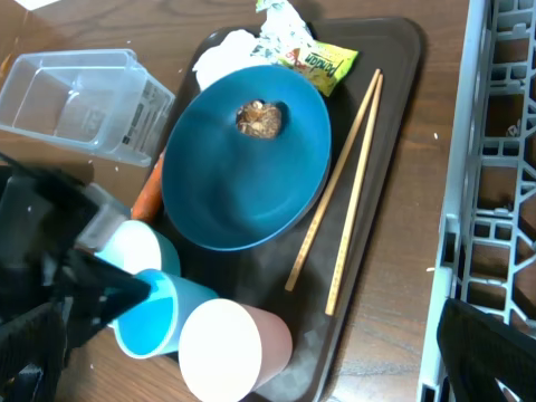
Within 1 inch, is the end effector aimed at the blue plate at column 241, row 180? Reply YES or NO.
NO
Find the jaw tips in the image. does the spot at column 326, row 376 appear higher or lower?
lower
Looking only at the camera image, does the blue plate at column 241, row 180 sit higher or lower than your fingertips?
higher
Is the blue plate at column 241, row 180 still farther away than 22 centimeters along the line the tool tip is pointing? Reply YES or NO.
YES
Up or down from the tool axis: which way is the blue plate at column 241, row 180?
down
